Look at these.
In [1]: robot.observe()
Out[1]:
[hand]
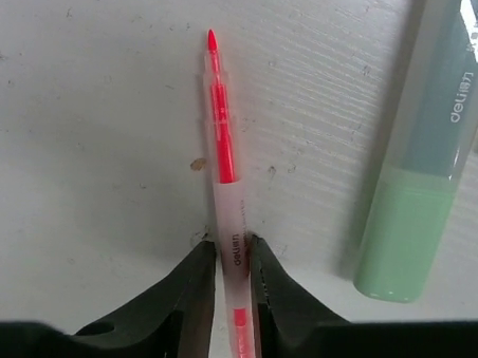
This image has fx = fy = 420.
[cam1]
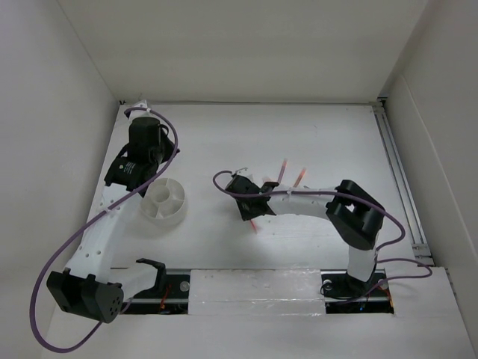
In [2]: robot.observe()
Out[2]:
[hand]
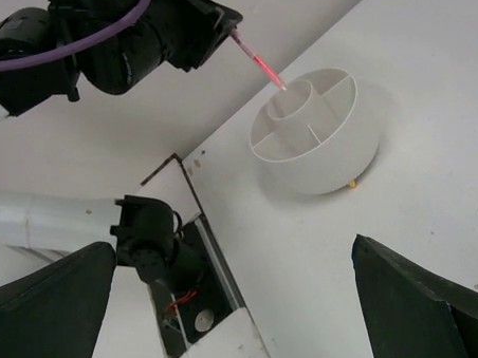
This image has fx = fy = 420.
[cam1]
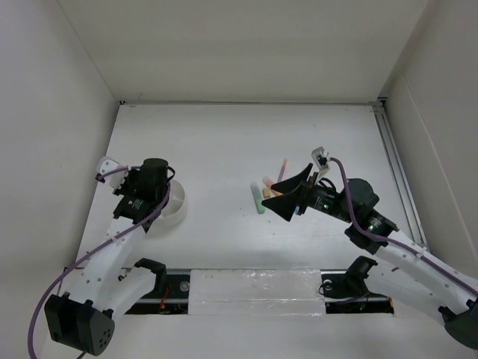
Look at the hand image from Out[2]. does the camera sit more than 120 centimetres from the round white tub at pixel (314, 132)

no

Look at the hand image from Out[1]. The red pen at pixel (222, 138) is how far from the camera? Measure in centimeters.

Estimated at 13.1 centimetres.

